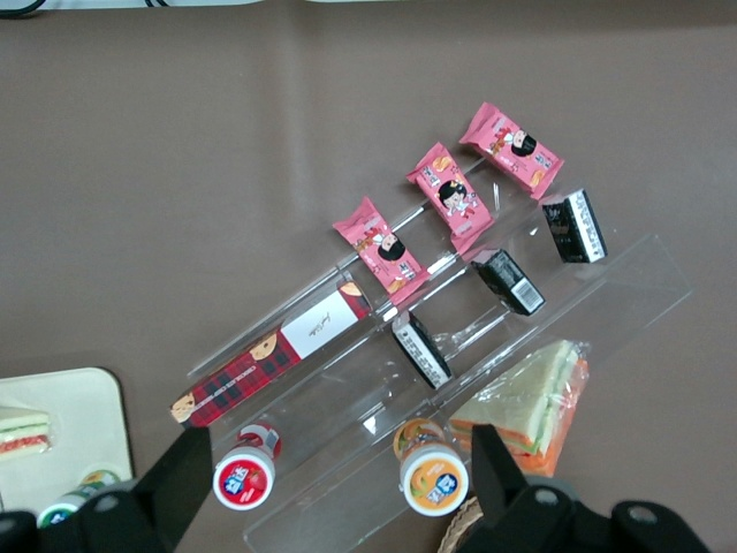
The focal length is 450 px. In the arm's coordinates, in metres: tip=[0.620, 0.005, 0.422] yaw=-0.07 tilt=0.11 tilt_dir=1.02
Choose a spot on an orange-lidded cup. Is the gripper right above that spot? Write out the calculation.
Orange-lidded cup: at (434, 477)
Where the gripper would land: (351, 317)
Offset right in the picture ≈ 0.065 m
Offset up in the picture ≈ -0.119 m
Picture right, in the arm's axes = (cos(yaw), sin(yaw)) = (cos(-0.07), sin(-0.07)) = (0.998, -0.070)
Picture up, in the arm's axes = (-sin(yaw), cos(yaw)) = (0.070, 0.998)
Move = offset right · picture right + offset up · picture up = 0.065 · (0.998, -0.070) + (-0.119) · (0.070, 0.998) = (0.057, -0.123) m
Goal = tip + move = (0.620, 0.005) + (0.057, -0.123) = (0.677, -0.118) m
Length of the move = √(0.057² + (-0.123)²) = 0.136 m
Lined up (within 0.02 m)? 0.136 ≥ 0.02, so no
